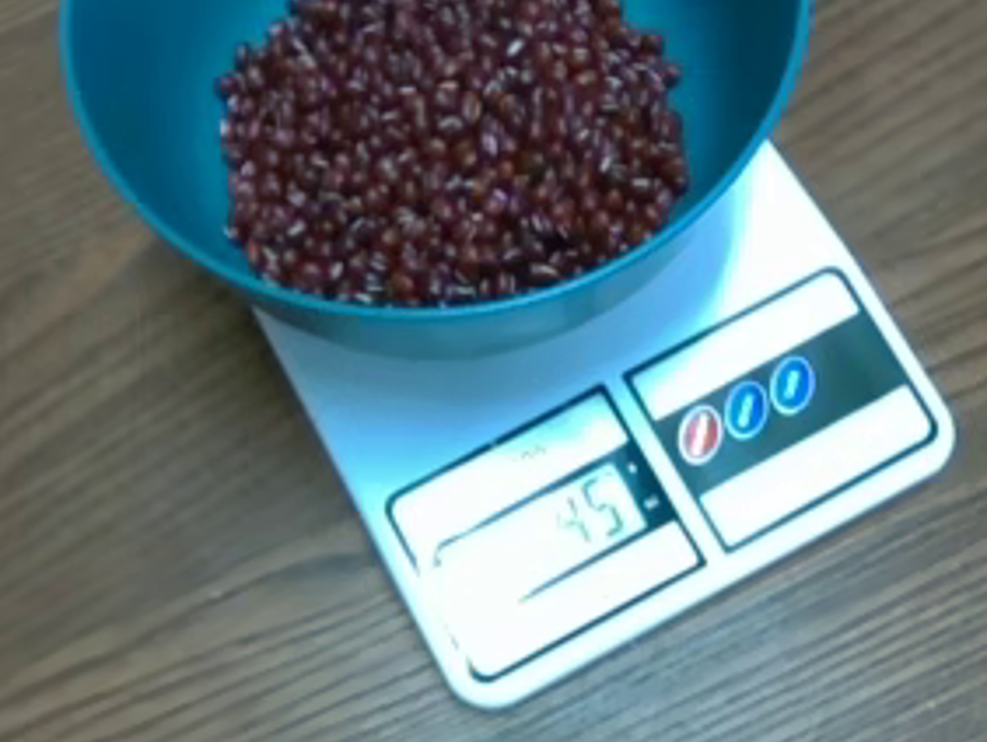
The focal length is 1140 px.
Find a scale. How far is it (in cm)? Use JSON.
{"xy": [586, 474], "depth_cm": 30.4}
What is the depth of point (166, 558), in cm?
32.5
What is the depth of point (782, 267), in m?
0.313
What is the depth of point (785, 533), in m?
0.300
